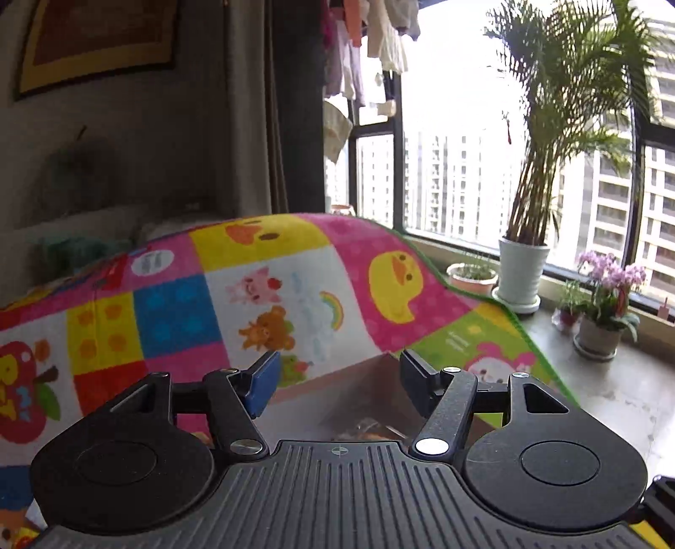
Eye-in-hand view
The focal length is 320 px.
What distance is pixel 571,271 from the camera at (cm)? 155.5 cm.
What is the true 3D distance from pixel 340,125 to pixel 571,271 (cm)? 158.2 cm.
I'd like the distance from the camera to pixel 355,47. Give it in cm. 142.2 cm.
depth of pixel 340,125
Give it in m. 1.354 m.
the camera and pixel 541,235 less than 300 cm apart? Yes.
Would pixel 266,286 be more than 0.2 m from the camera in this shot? Yes.
